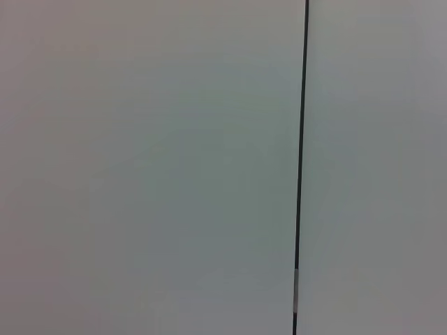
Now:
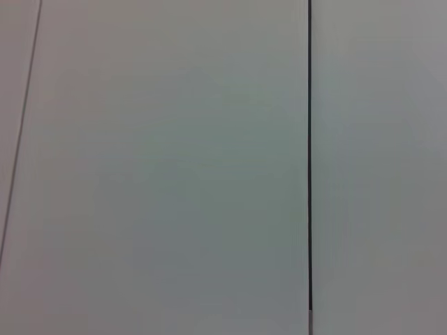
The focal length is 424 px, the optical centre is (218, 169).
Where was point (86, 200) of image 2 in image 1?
[52, 145]
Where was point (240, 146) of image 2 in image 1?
[226, 90]
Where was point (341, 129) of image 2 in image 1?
[338, 75]
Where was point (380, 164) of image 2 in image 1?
[379, 115]
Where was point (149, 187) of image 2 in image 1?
[124, 132]
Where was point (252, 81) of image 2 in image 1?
[242, 17]
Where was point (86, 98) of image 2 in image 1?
[54, 29]
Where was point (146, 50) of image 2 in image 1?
out of view
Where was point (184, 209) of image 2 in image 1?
[162, 157]
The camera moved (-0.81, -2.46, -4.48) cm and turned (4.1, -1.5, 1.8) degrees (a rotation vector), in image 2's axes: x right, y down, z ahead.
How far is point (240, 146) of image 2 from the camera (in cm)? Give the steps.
In image 1: (226, 90)
Lens distortion: small
Without the rotation = (226, 90) rotated by (-4.1, 1.5, -1.8) degrees = (235, 121)
Parallax in y = 121 - 146 = -25 px
Pixels from centre = 121 - 169 = -48 px
Depth = (focal length × move down - pixels from centre × move ahead) / parallax = (424 × (-2.46) - (-48) × (-4.48)) / (-25) = (-1043.04 - 215.04) / (-25) = -1258.08 / (-25) = 50.3 cm
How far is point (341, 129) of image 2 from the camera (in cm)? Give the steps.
In image 1: (338, 75)
Lens distortion: small
Without the rotation = (338, 75) rotated by (-4.1, 1.5, -1.8) degrees = (346, 102)
Parallax in y = 102 - 129 = -27 px
Pixels from centre = 102 - 169 = -67 px
Depth = (focal length × move down - pixels from centre × move ahead) / parallax = (424 × (-2.46) - (-67) × (-4.48)) / (-27) = (-1043.04 - 300.16) / (-27) = -1343.2 / (-27) = 49.7 cm
